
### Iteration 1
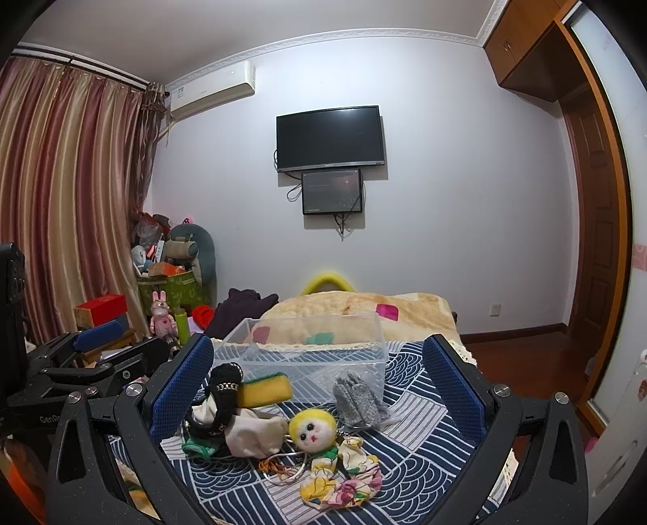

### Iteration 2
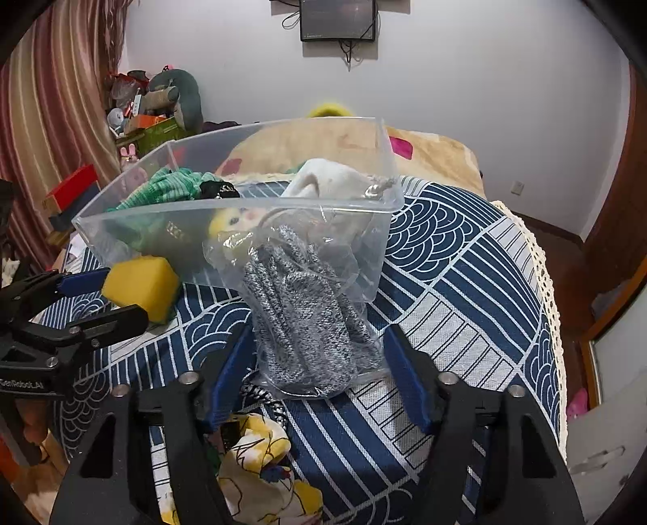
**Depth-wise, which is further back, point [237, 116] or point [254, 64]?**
Point [237, 116]

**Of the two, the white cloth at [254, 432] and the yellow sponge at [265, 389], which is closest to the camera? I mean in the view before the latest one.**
The white cloth

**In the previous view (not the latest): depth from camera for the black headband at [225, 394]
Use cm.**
Roughly 21.6cm

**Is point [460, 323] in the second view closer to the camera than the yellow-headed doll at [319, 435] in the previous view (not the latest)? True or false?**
True

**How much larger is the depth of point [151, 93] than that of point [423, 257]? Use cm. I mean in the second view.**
Roughly 96.5cm

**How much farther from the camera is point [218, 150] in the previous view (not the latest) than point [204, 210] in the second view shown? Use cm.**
163.5cm

